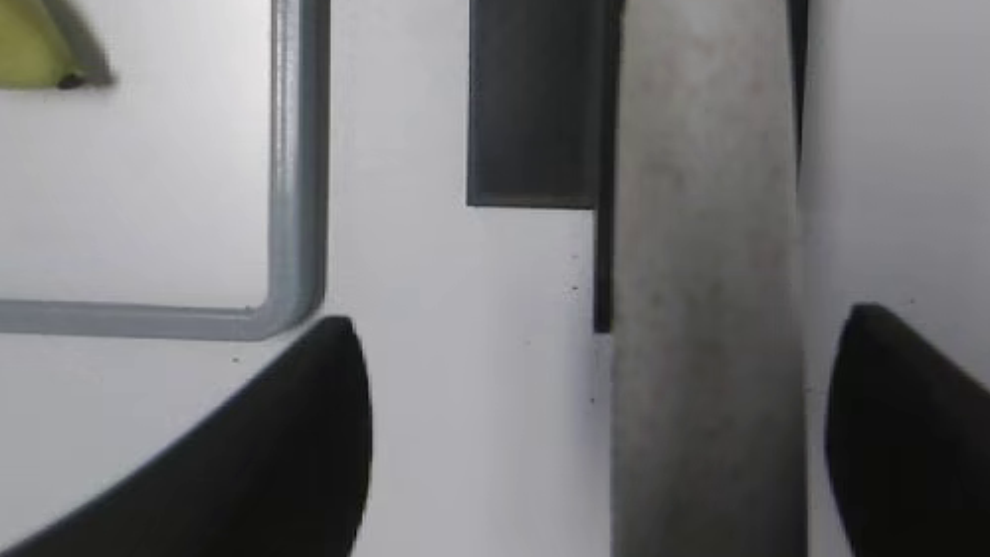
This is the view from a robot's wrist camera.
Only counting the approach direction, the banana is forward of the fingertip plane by 3.9 in.
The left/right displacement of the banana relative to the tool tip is 4.6 in left.
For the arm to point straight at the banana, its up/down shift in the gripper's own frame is 0.6 in up.
